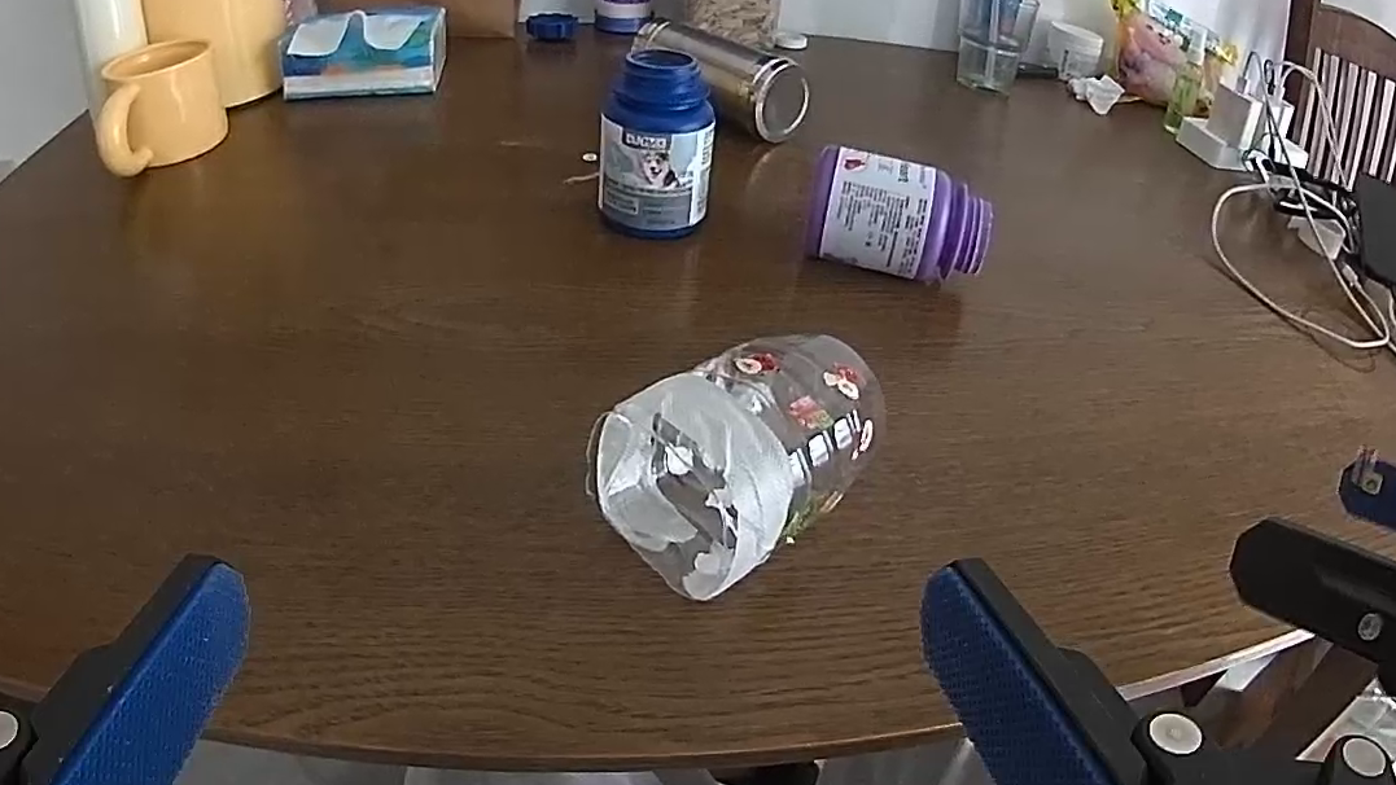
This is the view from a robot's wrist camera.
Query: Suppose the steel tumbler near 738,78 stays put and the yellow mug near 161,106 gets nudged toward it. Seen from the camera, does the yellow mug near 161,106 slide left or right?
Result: Right.
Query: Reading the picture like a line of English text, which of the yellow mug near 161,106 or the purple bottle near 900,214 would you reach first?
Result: The yellow mug.
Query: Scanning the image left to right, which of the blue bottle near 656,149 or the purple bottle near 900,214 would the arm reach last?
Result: The purple bottle.
